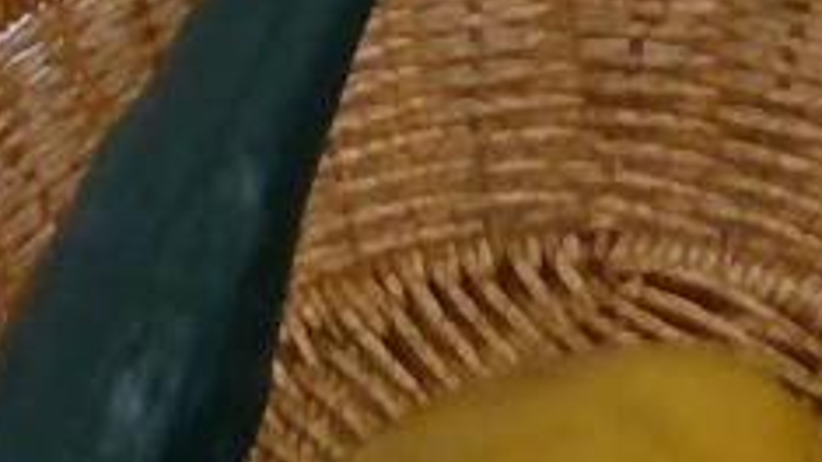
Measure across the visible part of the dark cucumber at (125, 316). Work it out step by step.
True size ≈ 3.0 cm
Edge pixels: (29, 283), (266, 365)
Apparent size = √((266 − 29)² + (365 − 283)²) = 251 px
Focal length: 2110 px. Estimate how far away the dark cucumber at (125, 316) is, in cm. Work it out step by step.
Distance from the camera = focal length × true size / apparent size = 2110 × 3.0 / 251 = 25.2 cm
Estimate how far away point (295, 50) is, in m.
0.255
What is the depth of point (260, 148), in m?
0.250
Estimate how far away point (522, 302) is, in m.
0.326
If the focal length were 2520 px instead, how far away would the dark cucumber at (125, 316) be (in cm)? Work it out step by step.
Distance from the camera = focal length × true size / apparent size = 2520 × 3.0 / 251 = 30.1 cm
